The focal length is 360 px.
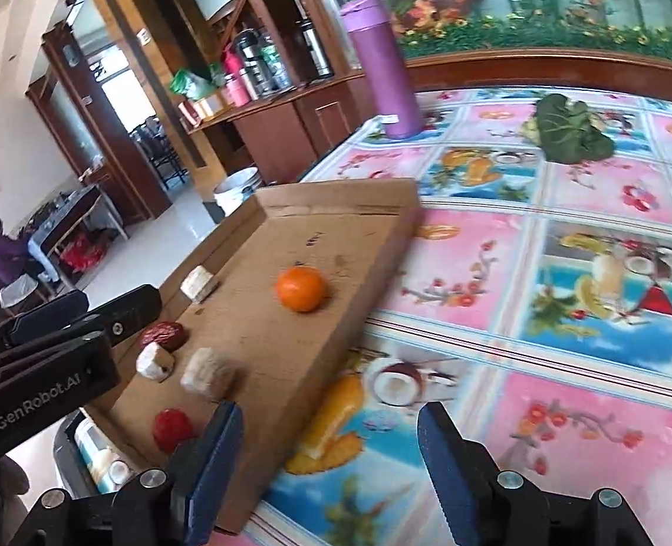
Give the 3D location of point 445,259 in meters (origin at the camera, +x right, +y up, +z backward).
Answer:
(0.084, 0.012, -0.272)

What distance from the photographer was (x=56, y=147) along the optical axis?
3.555 meters

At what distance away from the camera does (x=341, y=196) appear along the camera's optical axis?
0.359 m

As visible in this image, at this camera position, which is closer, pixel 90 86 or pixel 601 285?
pixel 601 285

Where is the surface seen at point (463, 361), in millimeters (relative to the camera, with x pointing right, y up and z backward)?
(74, -50, -198)

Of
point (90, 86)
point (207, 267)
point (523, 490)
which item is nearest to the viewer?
point (523, 490)

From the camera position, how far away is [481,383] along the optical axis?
18.2cm

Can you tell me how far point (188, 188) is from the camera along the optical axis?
3.743m

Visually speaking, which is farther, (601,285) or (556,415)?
(601,285)

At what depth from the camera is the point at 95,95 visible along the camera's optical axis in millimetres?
2714

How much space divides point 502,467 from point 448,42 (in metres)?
1.381

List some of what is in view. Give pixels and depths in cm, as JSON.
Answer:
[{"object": "tall purple cylindrical flask", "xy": [385, 77], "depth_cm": 45.0}]

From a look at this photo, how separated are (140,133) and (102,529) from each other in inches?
184.50

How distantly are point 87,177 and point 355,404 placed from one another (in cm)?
469.7

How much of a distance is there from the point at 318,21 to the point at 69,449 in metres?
1.578

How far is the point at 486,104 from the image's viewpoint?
0.492m

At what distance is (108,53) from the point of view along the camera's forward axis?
3918 millimetres

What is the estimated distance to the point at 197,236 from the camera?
8.324 ft
